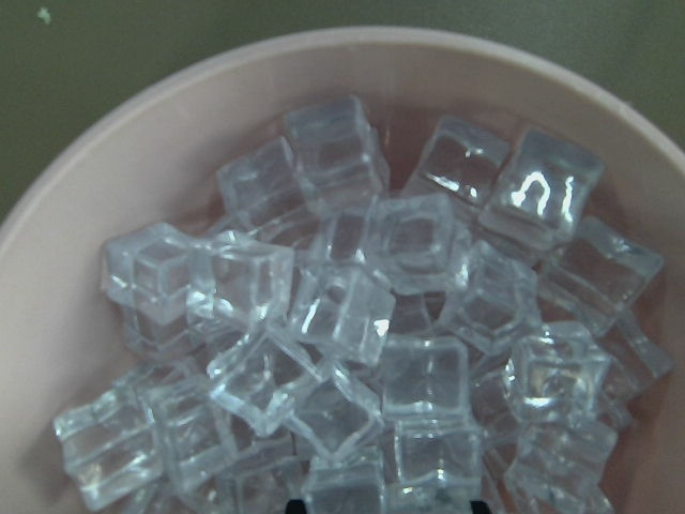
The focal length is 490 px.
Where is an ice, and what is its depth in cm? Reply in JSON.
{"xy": [538, 198], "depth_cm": 12.9}
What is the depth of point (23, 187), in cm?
20.3
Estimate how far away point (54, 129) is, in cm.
20.2
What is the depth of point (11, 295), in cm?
11.4
